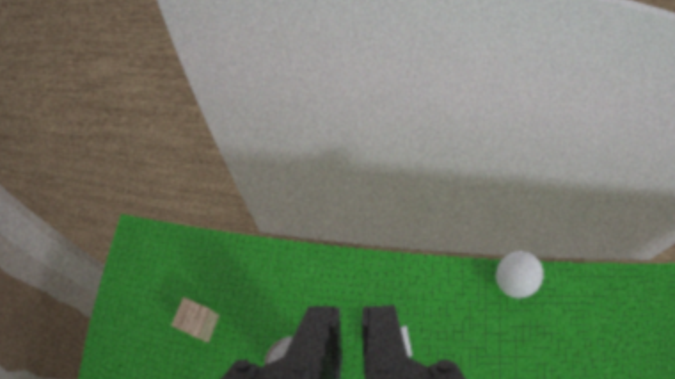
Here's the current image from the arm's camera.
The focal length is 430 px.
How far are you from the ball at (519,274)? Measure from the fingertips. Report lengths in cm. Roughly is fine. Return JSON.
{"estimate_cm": 36}

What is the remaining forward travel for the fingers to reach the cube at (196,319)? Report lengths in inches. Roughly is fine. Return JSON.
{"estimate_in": 11}

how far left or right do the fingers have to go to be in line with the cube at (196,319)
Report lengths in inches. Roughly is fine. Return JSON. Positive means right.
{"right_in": -8}

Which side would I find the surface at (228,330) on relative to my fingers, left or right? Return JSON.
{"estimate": "left"}

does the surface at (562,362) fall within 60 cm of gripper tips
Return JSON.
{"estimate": true}

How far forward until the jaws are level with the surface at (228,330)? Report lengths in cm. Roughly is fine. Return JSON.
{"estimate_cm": 30}

